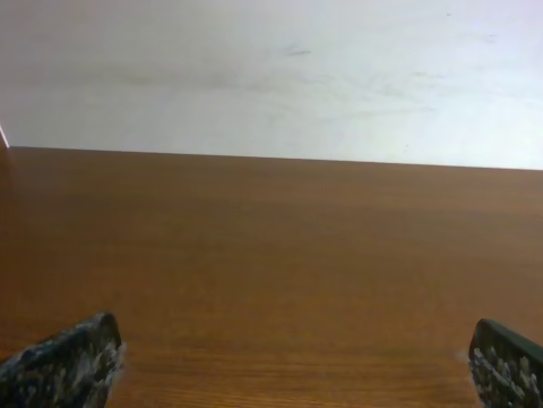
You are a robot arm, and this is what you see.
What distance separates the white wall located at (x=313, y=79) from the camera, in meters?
0.563
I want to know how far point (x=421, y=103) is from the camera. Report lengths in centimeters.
55.4
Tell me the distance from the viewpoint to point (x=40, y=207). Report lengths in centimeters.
50.3
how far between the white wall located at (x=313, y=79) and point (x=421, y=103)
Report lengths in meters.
0.172
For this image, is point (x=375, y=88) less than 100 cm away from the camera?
Yes
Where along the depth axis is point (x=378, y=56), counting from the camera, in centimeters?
53.2
